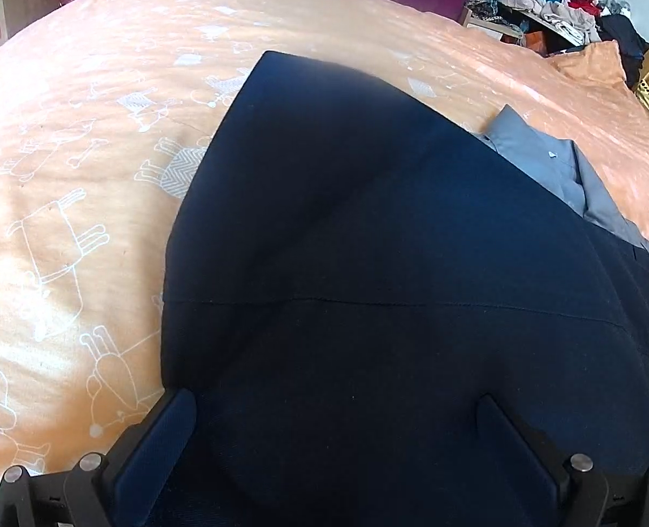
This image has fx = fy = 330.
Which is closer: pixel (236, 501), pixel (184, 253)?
Pixel (236, 501)
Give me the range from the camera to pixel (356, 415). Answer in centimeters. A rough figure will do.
10 centimetres
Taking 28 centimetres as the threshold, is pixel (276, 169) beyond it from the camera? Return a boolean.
False
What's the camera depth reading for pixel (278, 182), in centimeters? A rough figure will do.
14 centimetres
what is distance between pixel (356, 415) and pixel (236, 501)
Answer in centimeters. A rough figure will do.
5 centimetres
